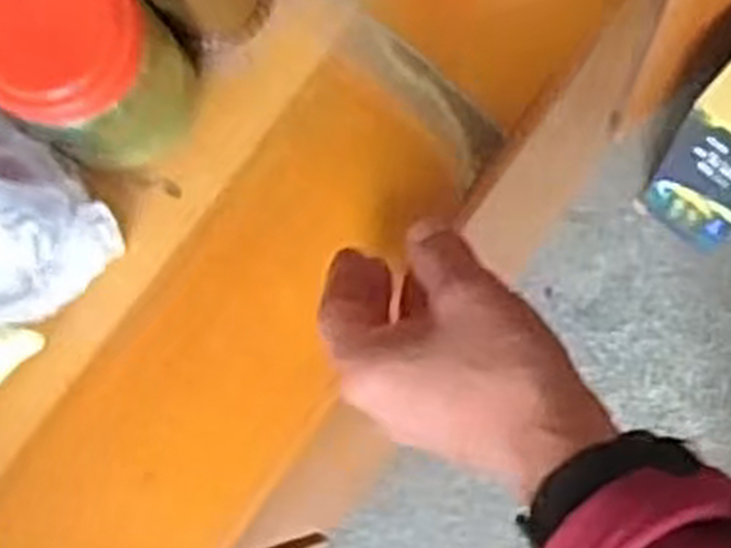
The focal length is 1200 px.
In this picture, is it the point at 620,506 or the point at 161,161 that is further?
the point at 161,161

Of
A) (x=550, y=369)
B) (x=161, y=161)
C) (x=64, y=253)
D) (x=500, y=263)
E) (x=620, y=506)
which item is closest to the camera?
(x=620, y=506)

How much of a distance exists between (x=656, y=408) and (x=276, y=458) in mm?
718

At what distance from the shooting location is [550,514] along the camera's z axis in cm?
38.5

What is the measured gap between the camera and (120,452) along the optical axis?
1.826 feet

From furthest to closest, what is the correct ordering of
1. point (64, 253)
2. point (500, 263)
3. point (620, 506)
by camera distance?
point (500, 263), point (64, 253), point (620, 506)

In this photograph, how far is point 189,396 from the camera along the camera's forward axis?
0.56 meters

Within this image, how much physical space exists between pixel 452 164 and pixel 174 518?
209mm

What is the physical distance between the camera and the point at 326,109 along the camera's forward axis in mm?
585

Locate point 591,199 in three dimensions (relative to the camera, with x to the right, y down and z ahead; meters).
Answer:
(0.234, -0.077, 1.227)

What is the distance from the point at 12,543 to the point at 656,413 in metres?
0.79

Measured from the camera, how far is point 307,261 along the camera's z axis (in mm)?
579

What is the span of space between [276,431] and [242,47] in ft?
0.60

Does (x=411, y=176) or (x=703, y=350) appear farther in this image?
(x=703, y=350)

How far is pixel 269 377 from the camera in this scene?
1.862 feet

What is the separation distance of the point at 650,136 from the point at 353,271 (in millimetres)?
783

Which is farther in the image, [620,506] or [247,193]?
[247,193]

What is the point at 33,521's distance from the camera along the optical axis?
55.7 centimetres

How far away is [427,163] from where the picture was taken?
592 millimetres

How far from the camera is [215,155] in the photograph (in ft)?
1.89

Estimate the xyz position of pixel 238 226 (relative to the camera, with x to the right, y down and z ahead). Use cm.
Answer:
(-6.0, -2.2, 57.5)

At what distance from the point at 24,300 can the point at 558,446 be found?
25.1 cm

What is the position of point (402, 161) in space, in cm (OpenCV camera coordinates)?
(1.8, -5.6, 59.1)
